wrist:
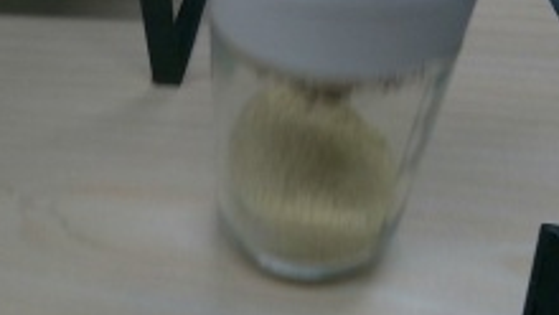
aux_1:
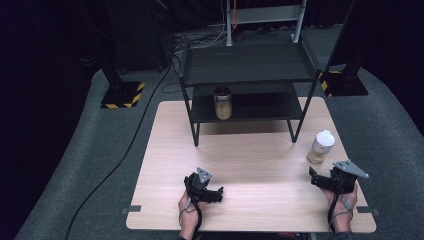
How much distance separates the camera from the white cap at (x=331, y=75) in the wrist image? 11.7 centimeters
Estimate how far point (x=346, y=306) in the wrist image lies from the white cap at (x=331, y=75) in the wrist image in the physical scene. 6.9 centimeters
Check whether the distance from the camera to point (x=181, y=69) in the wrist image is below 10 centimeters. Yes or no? no
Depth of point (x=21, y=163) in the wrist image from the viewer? 18.5 centimeters
